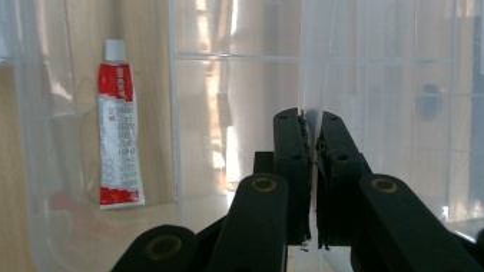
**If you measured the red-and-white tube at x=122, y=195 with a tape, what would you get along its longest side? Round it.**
0.13 metres.

